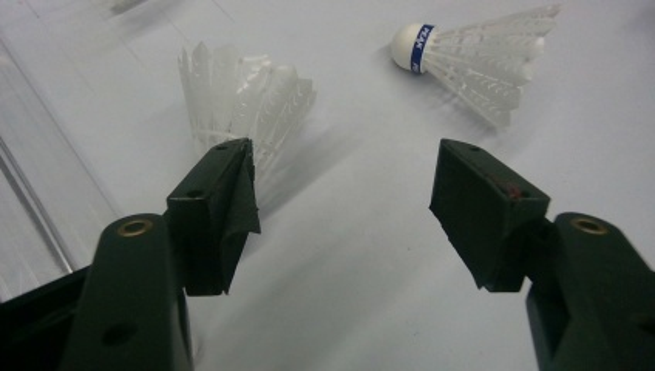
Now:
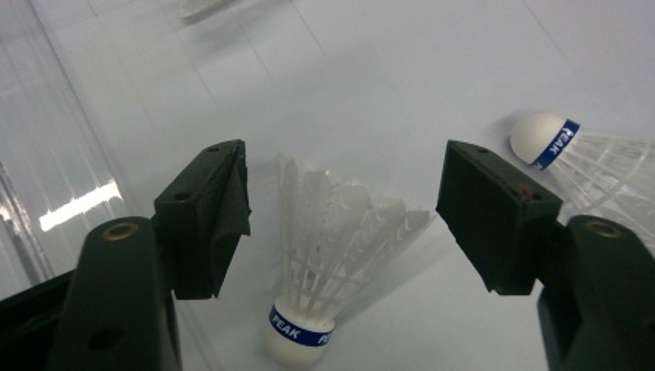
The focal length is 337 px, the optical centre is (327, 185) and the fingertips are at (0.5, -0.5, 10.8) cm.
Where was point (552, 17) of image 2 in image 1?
out of view
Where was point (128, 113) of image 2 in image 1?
[68, 82]
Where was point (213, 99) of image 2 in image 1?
[141, 63]
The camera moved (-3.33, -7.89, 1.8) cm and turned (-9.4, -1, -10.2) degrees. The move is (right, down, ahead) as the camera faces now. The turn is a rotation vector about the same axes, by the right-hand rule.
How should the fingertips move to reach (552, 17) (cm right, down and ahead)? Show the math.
Same point in image 1: out of view, so can't triangulate
Estimated depth ≈ 19.3 cm
Right of the camera ≈ 13.0 cm
Down from the camera ≈ -9.8 cm
From the fingertips = (right, down, depth) - fingertips = (13.0, -9.8, 19.3) - (0.5, -0.5, 10.8) = (12.5, -9.3, 8.5) cm
Would the fingertips close on that exact spot? no
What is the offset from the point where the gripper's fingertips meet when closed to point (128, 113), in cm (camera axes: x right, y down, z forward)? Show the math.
Same point in image 1: (68, 82)
Lens distortion: small
Without the rotation = (68, 82) rotated by (9.4, 1, 10.2) degrees = (86, -28)
Shift in y = -28 - 113 = -141 px
Pixels from centre = -28 - 185 = -213 px
Depth = (focal length * move down - pixels from centre * move ahead) / shift = (337 * (-7.89) - (-213) * 1.8) / (-141) = (-2658.93 - (-383.4)) / (-141) = -2275.53 / (-141) = 16.1 cm
Right of the camera = (x - centre x) * depth / focal length = (128 - 327) * 16.1 / 337 = -9.5 cm
Down from the camera = (y - centre y) * depth / focal length = (113 - 185) * 16.1 / 337 = -3.4 cm
From the fingertips = (right, down, depth) - fingertips = (-9.5, -3.4, 16.1) - (0.5, -0.5, 10.8) = (-10.0, -2.9, 5.3) cm
Would the fingertips close on that exact spot? no
